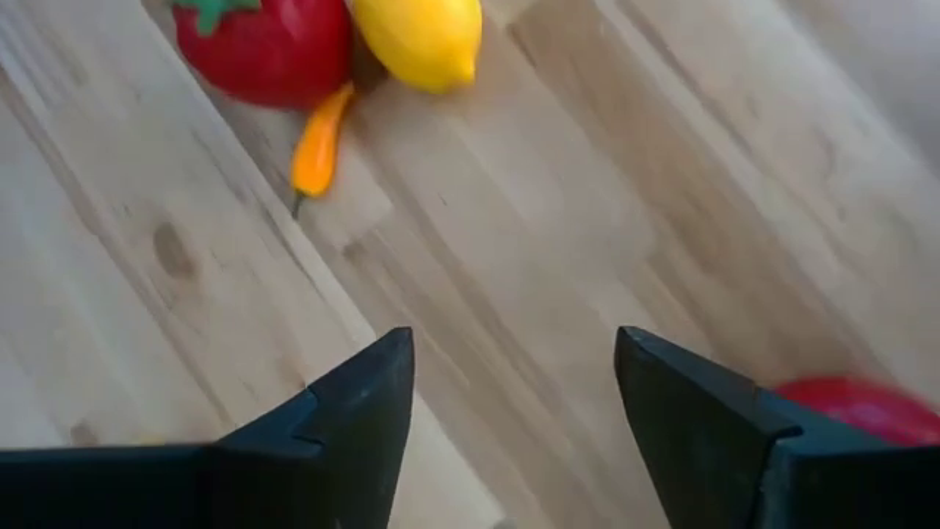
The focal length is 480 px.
Question: After a forward step of 6.6 inches, would the gripper's fingertips sit beyond the red fruit seen at (266, 46)? Yes or no?
Answer: yes

Question: Which horizontal direction must the small orange pepper itself travel to be centred in the picture?
Answer: right

Question: Compared with the yellow fruit seen at (422, 34), is the red fruit seen at (266, 46) further right or left in the photo?
Answer: left

Question: In the wrist camera image, which vertical direction is the yellow fruit seen at (422, 34) from the small orange pepper? Reply with down or up.
Answer: up

